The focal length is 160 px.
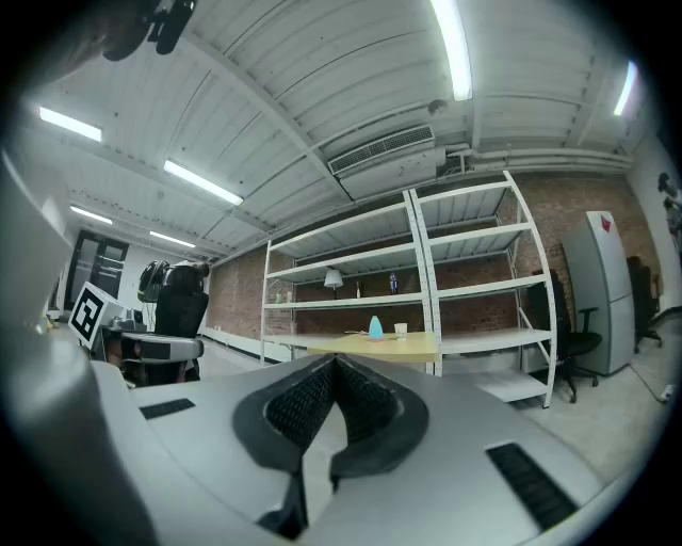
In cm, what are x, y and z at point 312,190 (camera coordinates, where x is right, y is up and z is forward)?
(-41.7, 138.5, 247.3)

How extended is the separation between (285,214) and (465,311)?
334.7cm

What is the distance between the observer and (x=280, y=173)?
6.771 feet

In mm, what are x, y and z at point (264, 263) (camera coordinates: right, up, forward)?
(-1567, 214, 3273)

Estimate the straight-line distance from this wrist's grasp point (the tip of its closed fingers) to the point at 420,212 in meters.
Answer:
1.504

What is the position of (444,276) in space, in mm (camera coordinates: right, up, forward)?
(1220, -32, 1639)

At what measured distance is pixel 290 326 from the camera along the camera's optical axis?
2.408m

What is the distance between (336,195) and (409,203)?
1604 mm

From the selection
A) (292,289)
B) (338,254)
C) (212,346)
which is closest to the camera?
(338,254)

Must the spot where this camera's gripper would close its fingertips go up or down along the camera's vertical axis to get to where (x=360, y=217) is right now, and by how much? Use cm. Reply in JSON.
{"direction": "up", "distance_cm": 63.3}

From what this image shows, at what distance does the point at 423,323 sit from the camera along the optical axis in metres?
1.639

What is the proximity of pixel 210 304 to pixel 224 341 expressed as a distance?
5.599 feet

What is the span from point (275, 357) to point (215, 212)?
3.060m

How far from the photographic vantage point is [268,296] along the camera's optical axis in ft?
9.781

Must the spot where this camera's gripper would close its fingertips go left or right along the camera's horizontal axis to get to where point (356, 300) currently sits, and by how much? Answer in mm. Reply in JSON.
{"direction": "right", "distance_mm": 170}

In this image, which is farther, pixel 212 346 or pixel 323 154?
pixel 212 346

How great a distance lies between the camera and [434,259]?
166.1 centimetres

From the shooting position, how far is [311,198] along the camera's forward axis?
8.769 feet

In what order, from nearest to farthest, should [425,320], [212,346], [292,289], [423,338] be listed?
[423,338] → [425,320] → [292,289] → [212,346]

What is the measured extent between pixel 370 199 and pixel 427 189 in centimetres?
84.6

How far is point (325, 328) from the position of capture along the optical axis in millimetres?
2231

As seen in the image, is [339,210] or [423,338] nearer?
[423,338]

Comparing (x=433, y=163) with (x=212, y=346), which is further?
(x=212, y=346)

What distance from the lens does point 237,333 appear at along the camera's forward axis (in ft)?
10.867

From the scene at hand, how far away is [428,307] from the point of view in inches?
43.27

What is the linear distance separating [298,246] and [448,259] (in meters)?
1.906

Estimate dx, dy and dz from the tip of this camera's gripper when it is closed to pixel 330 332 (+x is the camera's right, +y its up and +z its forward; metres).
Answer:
(-0.092, -0.764, 2.071)
